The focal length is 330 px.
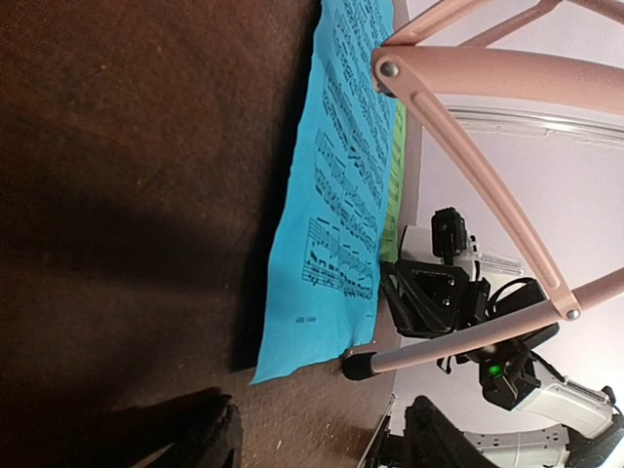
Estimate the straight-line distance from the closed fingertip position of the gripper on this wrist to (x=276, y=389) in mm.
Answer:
41

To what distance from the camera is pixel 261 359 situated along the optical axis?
0.107 meters

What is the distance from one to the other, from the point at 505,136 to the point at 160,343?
2.969 ft

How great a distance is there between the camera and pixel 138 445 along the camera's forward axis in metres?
0.059

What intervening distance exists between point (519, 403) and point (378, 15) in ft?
1.487

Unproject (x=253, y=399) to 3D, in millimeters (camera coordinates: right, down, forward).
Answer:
(-25, 57, 110)

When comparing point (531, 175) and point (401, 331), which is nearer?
point (401, 331)

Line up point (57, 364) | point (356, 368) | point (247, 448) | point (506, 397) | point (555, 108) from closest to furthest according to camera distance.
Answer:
1. point (57, 364)
2. point (247, 448)
3. point (356, 368)
4. point (506, 397)
5. point (555, 108)

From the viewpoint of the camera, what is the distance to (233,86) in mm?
84

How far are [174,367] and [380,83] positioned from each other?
11.4cm

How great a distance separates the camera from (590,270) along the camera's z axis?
0.612m

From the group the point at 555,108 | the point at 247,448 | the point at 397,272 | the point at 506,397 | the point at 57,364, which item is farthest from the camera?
the point at 555,108

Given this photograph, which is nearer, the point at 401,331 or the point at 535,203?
the point at 401,331

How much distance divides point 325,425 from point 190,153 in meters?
0.197

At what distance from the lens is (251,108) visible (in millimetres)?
94

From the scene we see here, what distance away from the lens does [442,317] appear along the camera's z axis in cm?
28.4

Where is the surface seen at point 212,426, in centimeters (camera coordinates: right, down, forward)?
(-2.8, 4.7, 7.3)

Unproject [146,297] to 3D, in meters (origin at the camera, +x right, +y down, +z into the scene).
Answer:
(-0.038, 0.012, 0.064)

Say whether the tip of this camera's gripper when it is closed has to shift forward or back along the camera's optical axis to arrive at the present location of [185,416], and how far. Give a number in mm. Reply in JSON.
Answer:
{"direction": "back", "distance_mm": 17}

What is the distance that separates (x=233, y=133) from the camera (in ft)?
0.288

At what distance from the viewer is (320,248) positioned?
153 mm

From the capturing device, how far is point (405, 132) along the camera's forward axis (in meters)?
0.424

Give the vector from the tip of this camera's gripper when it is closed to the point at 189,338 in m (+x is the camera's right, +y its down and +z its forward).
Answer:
(-0.035, -0.029, -0.015)

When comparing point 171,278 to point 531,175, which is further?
point 531,175

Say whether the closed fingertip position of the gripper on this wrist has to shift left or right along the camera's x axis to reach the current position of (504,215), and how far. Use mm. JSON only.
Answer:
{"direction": "right", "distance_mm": 72}

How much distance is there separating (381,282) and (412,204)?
32.6cm

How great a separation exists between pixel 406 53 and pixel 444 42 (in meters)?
0.593
